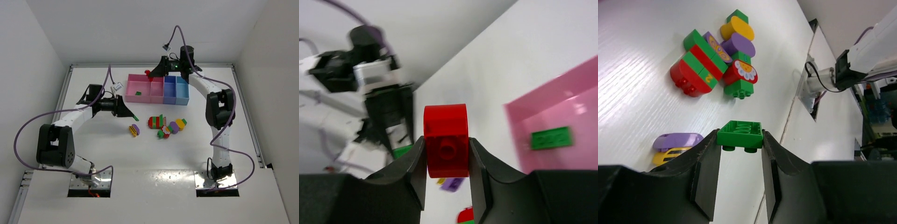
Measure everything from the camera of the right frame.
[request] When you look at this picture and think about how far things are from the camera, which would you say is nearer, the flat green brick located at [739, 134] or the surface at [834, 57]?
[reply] The flat green brick located at [739, 134]
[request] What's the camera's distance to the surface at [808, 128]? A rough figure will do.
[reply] ~55 cm
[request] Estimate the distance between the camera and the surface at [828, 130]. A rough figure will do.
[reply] ~66 cm
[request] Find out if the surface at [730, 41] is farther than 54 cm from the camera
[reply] No
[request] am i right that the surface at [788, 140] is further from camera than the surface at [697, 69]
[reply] Yes
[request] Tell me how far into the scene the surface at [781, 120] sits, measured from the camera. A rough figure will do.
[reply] ~46 cm
